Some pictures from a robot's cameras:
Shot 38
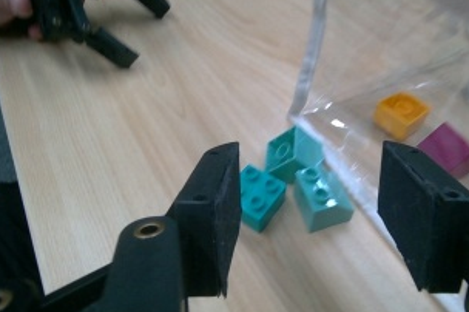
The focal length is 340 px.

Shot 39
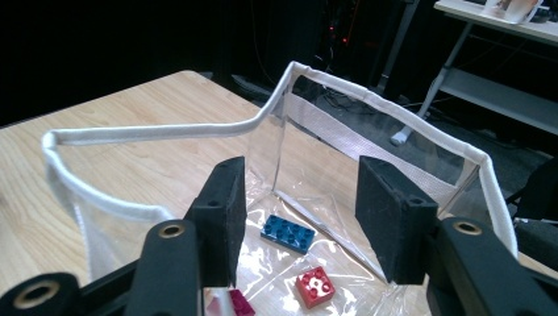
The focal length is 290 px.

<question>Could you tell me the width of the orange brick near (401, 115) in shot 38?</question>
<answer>about 3.5 centimeters</answer>
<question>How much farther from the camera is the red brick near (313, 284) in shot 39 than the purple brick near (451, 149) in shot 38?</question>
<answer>6.6 centimeters</answer>
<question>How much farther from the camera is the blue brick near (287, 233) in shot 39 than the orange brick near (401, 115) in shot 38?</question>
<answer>9.5 centimeters</answer>
